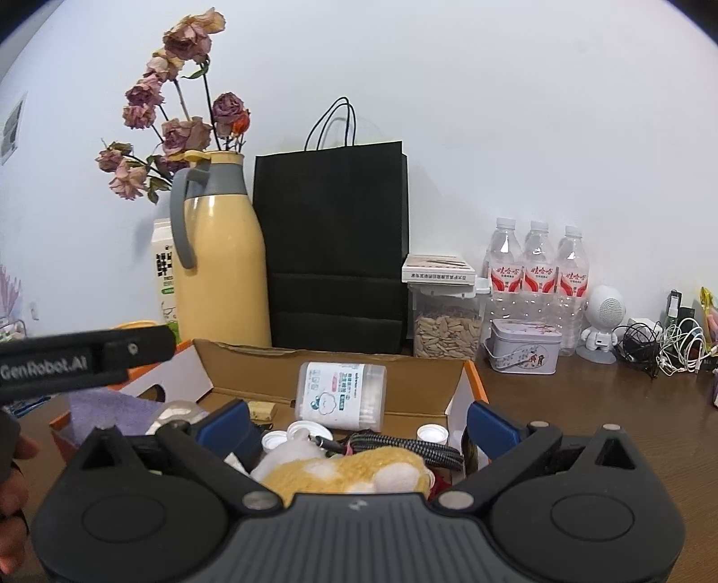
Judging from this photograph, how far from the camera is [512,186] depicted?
0.50 meters

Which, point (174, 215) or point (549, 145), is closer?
point (174, 215)

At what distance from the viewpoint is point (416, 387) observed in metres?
0.34

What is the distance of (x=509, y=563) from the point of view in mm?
38

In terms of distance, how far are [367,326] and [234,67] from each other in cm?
64.0

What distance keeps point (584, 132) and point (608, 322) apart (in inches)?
13.87

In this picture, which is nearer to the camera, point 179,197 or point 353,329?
point 179,197

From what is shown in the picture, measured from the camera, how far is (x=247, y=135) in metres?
0.58

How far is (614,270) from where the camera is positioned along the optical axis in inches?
19.43

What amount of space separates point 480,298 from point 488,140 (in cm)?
29.6

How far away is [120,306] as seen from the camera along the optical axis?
791mm

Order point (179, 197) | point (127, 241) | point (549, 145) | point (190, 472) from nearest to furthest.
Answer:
1. point (190, 472)
2. point (179, 197)
3. point (549, 145)
4. point (127, 241)

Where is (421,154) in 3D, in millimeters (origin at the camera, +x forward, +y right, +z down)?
(525, 108, -298)

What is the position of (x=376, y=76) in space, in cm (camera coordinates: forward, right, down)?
(49.4, 3.2, -45.9)

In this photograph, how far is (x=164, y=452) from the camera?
2.89 inches

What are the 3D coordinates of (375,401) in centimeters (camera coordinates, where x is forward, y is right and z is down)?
(30.2, 1.4, 7.1)

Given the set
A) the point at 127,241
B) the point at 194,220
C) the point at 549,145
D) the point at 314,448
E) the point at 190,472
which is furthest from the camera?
the point at 127,241

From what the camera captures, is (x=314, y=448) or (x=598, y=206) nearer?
(x=314, y=448)

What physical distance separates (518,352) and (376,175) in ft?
1.07

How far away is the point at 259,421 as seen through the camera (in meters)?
0.34

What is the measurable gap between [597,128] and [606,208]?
0.520 ft

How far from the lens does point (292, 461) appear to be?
0.605 ft

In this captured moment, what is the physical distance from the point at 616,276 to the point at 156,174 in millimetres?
907
